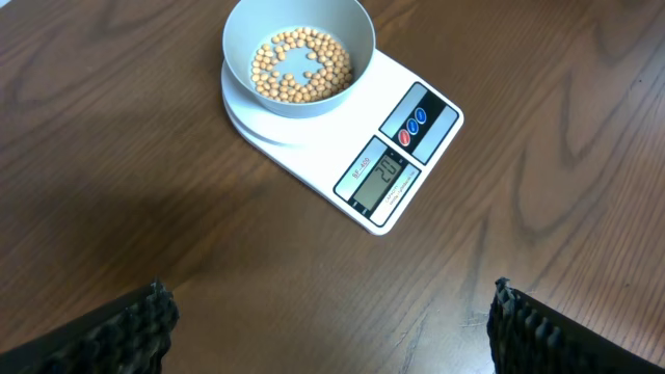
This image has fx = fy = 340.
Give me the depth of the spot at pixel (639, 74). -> Approx. 37.4cm
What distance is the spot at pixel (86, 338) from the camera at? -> Approx. 6.5cm
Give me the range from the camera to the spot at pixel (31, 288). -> Approx. 28.2cm
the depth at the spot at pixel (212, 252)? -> Approx. 29.8cm
